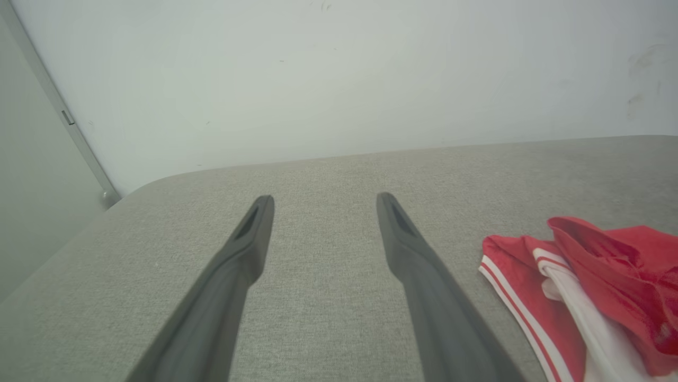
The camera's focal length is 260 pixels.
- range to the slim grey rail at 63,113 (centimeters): 61.1
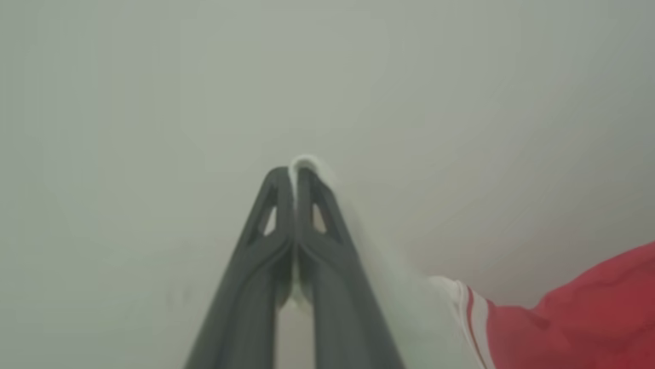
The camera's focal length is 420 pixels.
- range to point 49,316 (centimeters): 27.7
